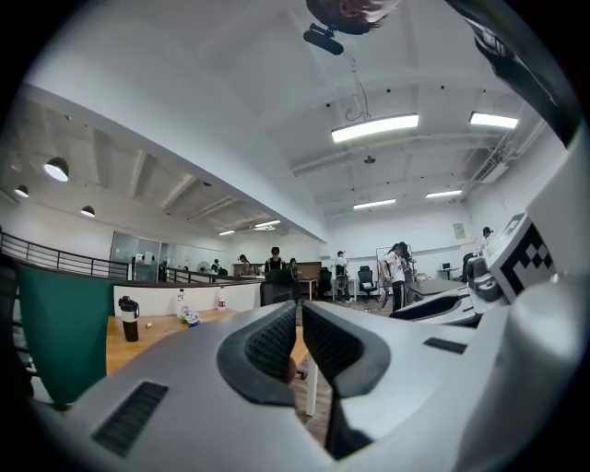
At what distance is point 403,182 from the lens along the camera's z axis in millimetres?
3488

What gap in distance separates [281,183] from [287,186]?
22.6 centimetres

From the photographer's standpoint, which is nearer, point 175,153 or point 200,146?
point 175,153

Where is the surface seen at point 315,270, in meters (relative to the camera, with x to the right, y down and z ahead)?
(0.784, 1.365, 5.259)

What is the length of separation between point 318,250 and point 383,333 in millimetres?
5378

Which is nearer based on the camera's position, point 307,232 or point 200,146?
point 200,146

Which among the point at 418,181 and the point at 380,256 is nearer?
the point at 418,181

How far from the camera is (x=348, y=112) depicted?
5.994 ft

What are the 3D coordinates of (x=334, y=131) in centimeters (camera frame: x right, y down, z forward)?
(49.4, -133.3, 150.0)

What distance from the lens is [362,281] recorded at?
4.407 meters

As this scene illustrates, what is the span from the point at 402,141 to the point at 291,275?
3223 millimetres

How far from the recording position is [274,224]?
5.577 m

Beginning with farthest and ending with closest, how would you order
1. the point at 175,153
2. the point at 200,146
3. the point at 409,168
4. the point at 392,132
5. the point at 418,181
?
the point at 418,181 → the point at 409,168 → the point at 392,132 → the point at 200,146 → the point at 175,153

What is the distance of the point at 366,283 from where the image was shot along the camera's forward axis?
4.347m

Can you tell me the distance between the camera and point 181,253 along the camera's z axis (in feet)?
14.554

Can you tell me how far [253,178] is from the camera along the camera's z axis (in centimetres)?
199.4

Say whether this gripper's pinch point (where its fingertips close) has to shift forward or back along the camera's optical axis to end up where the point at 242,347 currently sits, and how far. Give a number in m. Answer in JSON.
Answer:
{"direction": "back", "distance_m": 0.058}

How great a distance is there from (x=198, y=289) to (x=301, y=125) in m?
2.919

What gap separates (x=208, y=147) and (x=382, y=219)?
5.414m

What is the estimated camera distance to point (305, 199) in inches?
149.02

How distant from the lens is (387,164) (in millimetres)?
2930

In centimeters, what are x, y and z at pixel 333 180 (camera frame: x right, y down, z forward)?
(104.3, -153.0, 362.3)

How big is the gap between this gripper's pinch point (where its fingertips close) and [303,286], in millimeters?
5312

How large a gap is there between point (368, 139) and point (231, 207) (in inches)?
181.85

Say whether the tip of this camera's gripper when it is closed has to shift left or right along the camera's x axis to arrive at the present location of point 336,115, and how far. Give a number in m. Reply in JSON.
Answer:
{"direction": "right", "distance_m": 0.701}

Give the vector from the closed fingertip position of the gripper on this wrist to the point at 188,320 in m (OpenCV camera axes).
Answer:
(-0.706, 0.503, 0.581)

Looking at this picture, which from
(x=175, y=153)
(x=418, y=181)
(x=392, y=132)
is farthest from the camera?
(x=418, y=181)
